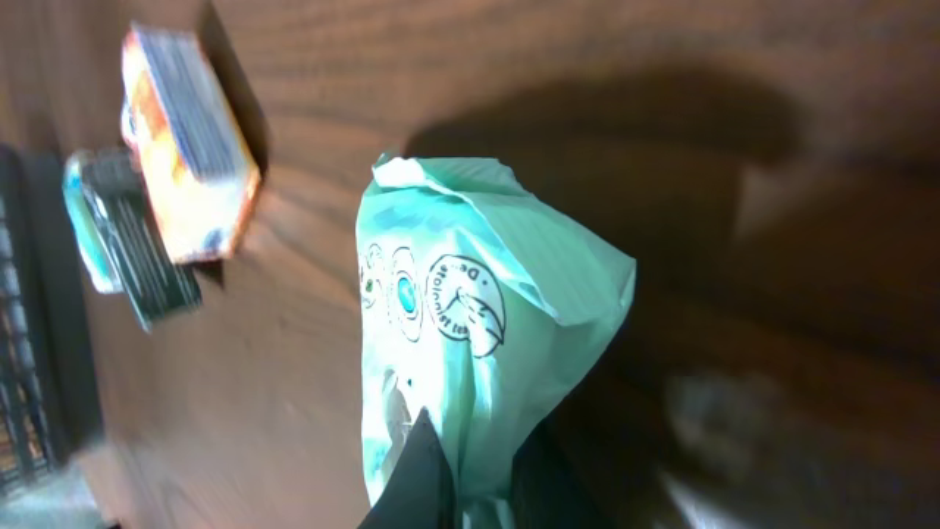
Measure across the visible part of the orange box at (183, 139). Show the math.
Actual span ~ 3.5 cm
Edge pixels: (137, 156), (235, 120)
Apparent span = sqrt((235 - 137)**2 + (156 - 120)**2) = 104 px
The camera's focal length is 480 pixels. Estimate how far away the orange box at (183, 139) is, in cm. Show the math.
Distance = focal length * actual span / apparent span = 480 * 3.5 / 104 = 16.2 cm
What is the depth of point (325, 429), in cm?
17.1
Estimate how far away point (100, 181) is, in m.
0.180
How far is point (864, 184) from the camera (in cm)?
6.2
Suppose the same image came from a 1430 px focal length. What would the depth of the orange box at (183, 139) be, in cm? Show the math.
Distance = focal length * actual span / apparent span = 1430 * 3.5 / 104 = 48.1 cm
